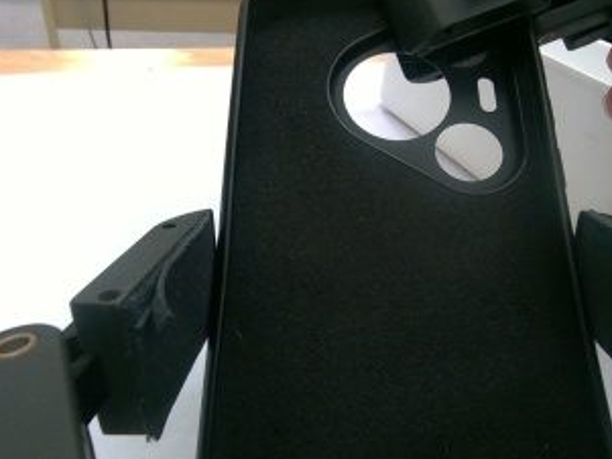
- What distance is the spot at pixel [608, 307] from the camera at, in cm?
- 8.0cm.
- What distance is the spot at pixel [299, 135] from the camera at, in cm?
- 10.0cm.
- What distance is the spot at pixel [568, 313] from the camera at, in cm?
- 8.6cm.
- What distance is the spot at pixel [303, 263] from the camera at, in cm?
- 9.4cm.
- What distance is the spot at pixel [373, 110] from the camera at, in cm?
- 36.9cm.
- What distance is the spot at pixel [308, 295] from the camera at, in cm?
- 9.2cm.
